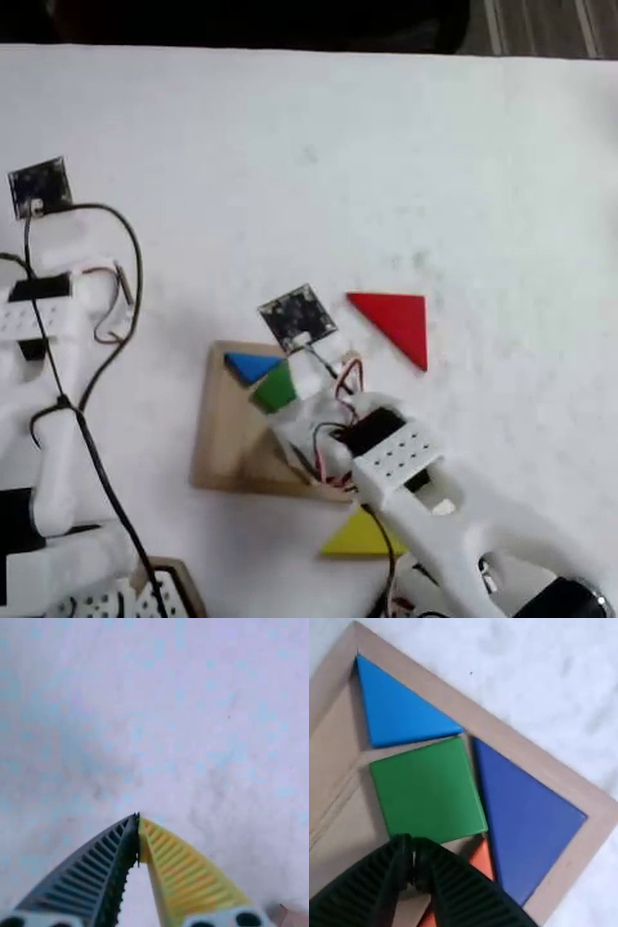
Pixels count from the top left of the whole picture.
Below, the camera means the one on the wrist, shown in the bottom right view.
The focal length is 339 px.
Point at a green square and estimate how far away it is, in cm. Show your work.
Pixel: (425, 791)
Opposite edges: (381, 809), (475, 782)
Span in pixels = sqrt((475 - 381)^2 + (809 - 782)^2) = 98 px
True span ≈ 3.7 cm
Distance from the camera = focal length * true span / span in pixels = 339 * 3.7 / 98 = 12.8 cm
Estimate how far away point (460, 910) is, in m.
0.091
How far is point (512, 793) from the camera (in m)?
0.127
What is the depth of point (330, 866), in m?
0.138
